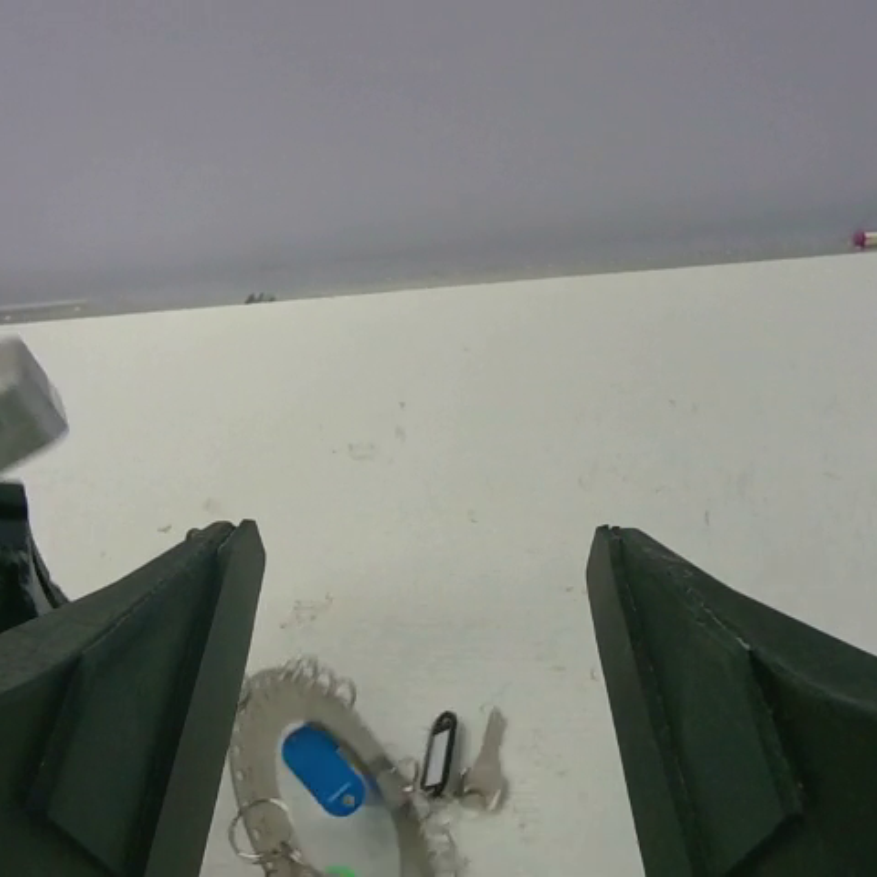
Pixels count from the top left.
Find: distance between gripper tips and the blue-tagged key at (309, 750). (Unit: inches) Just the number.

12.6

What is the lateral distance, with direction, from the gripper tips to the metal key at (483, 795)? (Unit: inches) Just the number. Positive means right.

1.1

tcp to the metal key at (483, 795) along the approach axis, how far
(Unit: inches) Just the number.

1.6

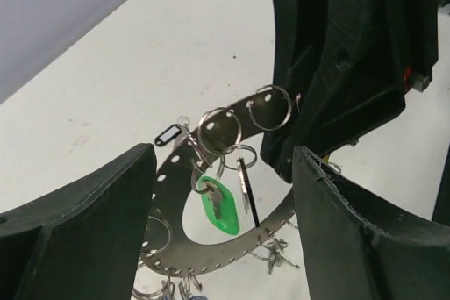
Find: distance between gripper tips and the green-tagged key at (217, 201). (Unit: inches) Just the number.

2.4

